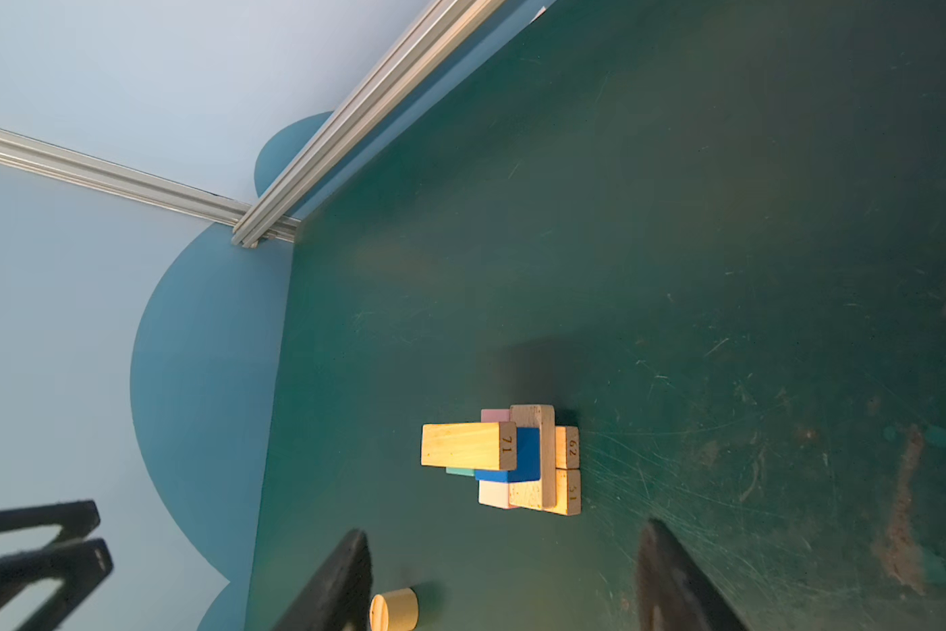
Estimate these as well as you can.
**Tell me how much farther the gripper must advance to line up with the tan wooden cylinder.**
6.6 inches.

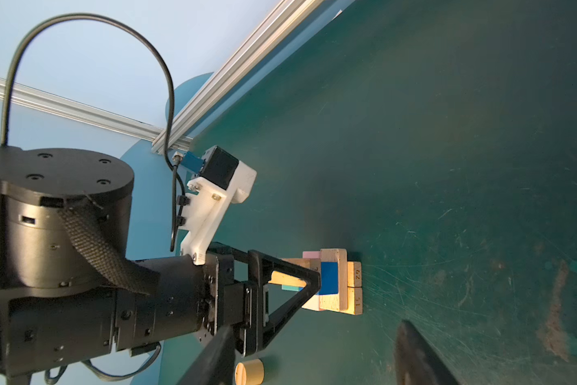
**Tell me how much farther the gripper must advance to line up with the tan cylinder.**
6.5 inches.

